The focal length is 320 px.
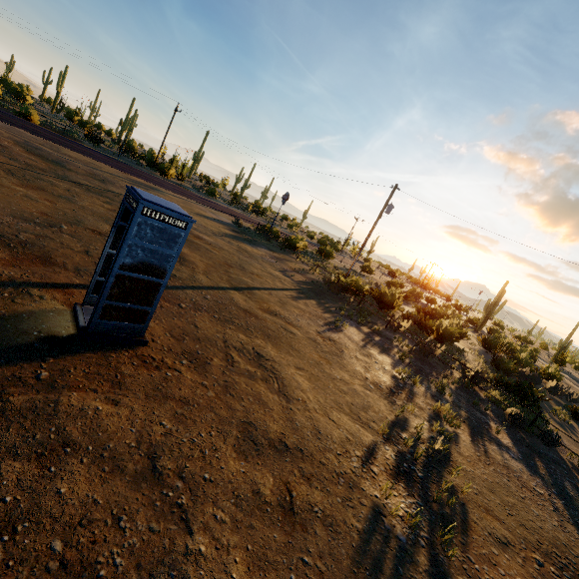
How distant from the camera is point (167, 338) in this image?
6979 mm

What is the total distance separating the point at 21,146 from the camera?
17.2 meters

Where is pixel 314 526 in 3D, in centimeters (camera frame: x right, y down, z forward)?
(35, 325, 450)

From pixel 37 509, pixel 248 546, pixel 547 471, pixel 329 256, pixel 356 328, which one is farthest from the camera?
pixel 329 256

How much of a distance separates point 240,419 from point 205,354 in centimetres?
194

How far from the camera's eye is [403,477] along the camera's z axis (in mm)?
6551

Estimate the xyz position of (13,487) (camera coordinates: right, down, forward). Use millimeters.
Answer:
(-2716, 1944, 3182)

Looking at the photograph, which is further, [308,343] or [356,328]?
[356,328]

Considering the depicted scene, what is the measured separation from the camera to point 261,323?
1040 cm

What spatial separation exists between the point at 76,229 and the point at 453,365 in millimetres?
18360

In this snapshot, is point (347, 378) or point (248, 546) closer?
point (248, 546)

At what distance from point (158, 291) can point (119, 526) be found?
3.68 m

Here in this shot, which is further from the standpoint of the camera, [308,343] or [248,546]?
[308,343]

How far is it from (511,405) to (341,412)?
39.6ft

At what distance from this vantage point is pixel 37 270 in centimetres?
702

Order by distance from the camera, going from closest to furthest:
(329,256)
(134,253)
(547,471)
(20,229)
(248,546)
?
1. (248,546)
2. (134,253)
3. (20,229)
4. (547,471)
5. (329,256)

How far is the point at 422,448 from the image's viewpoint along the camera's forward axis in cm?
801

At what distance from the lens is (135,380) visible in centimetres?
534

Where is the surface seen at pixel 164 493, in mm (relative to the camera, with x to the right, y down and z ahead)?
(-1501, 2437, 3892)

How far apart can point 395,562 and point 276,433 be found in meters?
2.44

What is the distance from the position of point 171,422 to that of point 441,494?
5.57 meters

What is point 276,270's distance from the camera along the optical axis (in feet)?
63.8

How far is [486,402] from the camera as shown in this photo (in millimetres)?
14737
